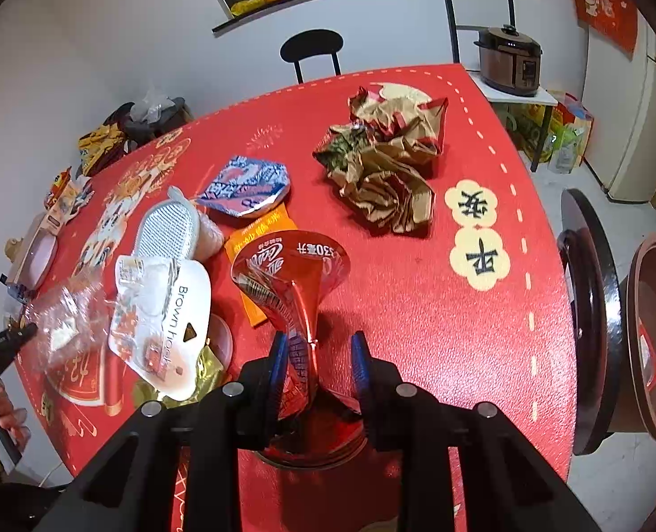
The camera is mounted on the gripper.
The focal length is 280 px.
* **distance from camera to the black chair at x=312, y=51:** 778 millimetres
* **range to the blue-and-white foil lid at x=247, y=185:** 294 millimetres
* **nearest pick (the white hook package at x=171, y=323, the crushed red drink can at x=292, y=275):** The crushed red drink can
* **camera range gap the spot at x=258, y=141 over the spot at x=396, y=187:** 186 millimetres
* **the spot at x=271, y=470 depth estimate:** 156 millimetres
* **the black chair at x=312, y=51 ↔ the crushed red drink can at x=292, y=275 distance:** 1022 millimetres
